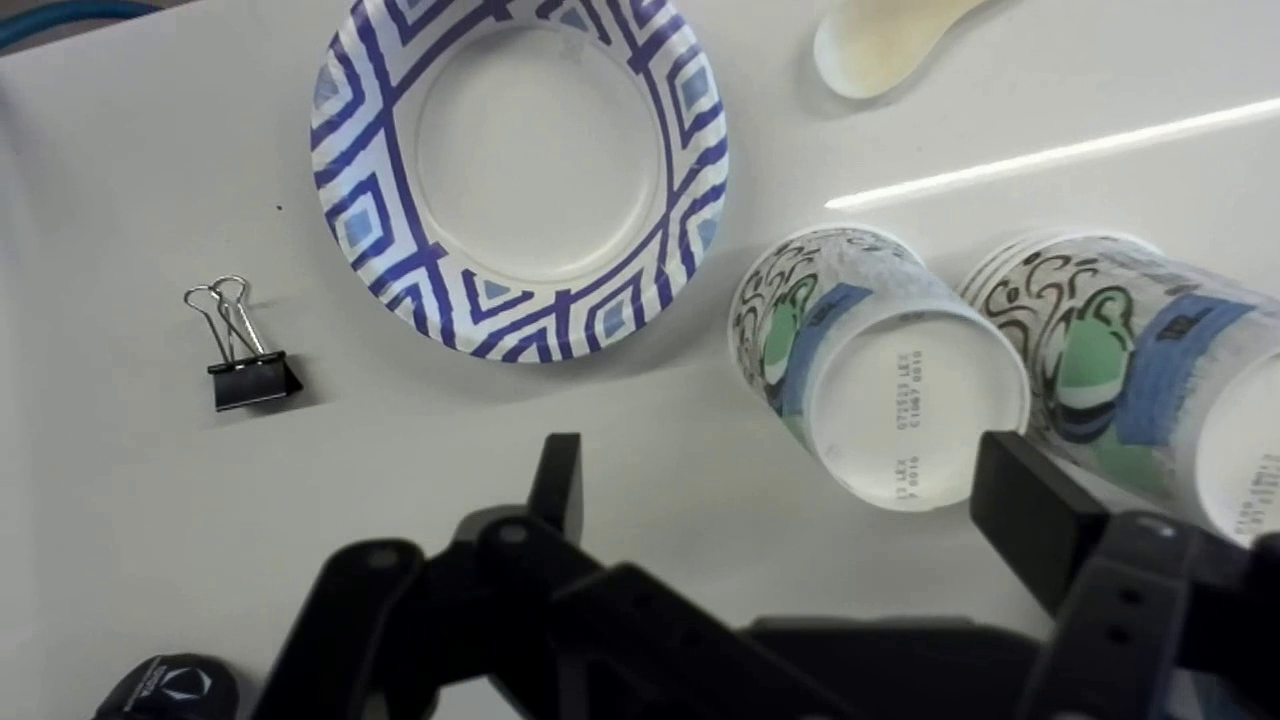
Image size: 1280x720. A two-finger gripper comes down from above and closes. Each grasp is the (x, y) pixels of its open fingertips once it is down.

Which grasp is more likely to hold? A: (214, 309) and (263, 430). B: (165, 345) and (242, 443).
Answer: A

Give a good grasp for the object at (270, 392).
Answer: [[226, 314], [291, 420]]

